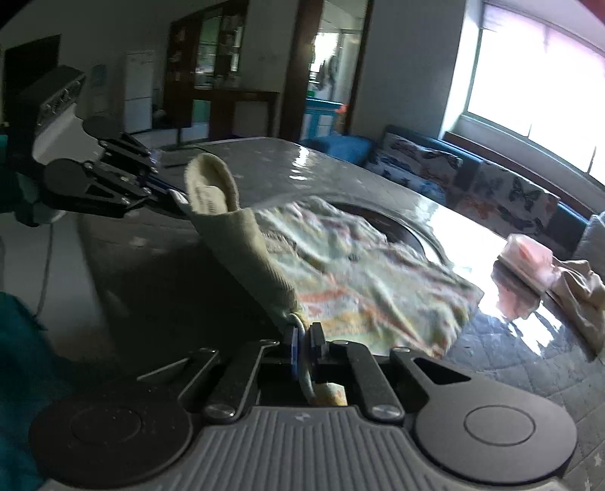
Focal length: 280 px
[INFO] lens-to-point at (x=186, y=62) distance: 11.5 feet
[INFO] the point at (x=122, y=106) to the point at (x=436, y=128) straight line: 14.4 feet
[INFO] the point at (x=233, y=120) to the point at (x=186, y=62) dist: 6.4 feet
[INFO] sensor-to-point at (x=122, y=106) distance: 10.7 feet
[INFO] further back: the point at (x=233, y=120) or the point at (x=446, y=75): the point at (x=233, y=120)
